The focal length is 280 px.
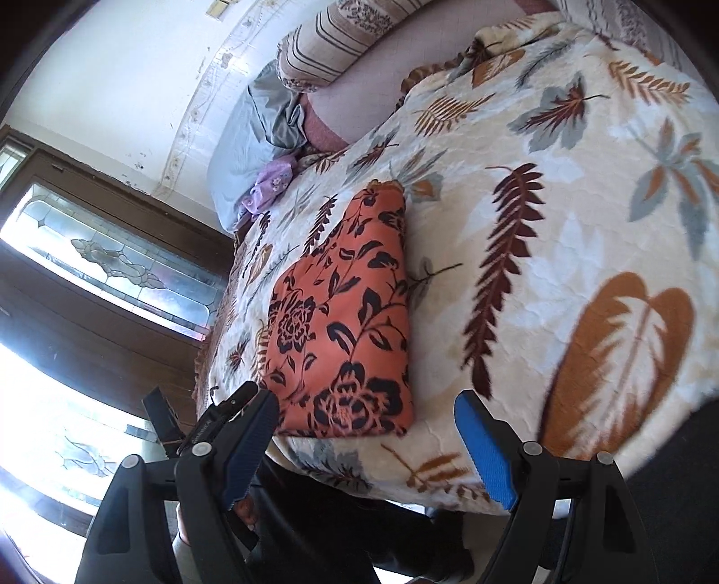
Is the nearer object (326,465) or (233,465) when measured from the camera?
(233,465)

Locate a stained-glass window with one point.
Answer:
[117, 265]

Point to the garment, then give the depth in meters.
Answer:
[346, 324], 0.229 meters

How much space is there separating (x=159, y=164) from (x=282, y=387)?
1.39m

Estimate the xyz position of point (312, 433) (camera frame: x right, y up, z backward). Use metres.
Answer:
(-0.047, -0.107, -0.234)

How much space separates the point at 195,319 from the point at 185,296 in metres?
0.12

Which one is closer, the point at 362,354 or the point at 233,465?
the point at 233,465

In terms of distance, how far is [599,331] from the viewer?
13.2 cm

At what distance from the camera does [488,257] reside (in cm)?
22.0

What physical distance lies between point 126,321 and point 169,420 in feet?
3.30

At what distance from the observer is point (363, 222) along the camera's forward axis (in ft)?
0.93

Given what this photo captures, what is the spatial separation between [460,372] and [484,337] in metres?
0.03

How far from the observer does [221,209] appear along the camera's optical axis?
95.3 centimetres

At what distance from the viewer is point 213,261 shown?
123.4 centimetres

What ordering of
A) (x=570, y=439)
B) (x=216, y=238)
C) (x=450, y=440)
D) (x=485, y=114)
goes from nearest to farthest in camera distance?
(x=570, y=439)
(x=450, y=440)
(x=485, y=114)
(x=216, y=238)

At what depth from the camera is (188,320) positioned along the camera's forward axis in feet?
3.59

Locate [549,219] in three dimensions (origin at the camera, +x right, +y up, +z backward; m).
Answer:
(0.157, 0.082, -0.186)

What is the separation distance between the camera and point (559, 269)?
16.7 centimetres

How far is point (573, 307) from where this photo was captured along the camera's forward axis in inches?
5.94
